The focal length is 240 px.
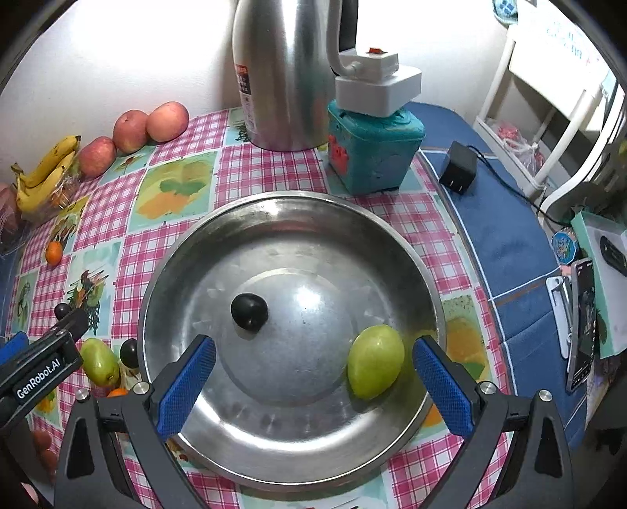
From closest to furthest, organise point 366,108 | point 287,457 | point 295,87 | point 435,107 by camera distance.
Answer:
point 287,457 < point 366,108 < point 295,87 < point 435,107

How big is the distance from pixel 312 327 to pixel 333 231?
0.084 meters

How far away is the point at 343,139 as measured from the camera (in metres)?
0.196

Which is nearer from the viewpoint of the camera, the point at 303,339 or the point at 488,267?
the point at 303,339

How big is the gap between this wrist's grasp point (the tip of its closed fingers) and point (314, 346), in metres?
0.058

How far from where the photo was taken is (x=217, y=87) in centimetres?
29.9

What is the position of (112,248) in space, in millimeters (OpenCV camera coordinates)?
(-244, -26, 218)

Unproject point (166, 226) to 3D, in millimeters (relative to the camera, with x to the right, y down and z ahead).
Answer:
(-163, -48, 229)

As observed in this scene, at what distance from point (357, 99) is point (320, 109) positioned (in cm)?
10.0

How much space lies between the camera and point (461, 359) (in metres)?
0.173

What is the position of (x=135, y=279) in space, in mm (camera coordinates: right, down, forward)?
(-185, 10, 201)

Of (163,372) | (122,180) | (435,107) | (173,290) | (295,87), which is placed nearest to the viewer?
(163,372)

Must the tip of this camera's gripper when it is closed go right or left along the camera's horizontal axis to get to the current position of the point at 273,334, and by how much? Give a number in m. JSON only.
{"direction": "left", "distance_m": 0.032}

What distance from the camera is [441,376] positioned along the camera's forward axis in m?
0.078

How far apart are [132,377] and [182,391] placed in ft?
0.522

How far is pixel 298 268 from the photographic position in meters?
0.209

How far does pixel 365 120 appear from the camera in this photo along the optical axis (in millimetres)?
174

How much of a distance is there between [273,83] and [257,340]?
0.256m

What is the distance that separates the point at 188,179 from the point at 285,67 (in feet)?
0.574

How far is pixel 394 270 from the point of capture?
0.622ft

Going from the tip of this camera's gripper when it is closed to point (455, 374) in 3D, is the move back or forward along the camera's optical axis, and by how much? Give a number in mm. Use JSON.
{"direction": "back", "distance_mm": 57}

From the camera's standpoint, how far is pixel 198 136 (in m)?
0.305

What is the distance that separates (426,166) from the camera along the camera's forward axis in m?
0.275

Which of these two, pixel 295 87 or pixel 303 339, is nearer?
pixel 303 339

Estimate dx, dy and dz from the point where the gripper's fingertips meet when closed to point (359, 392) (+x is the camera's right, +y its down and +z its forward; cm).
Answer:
(3.1, 4.7, 1.6)

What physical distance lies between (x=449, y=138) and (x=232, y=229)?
1.220 ft

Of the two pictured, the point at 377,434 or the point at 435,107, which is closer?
the point at 377,434
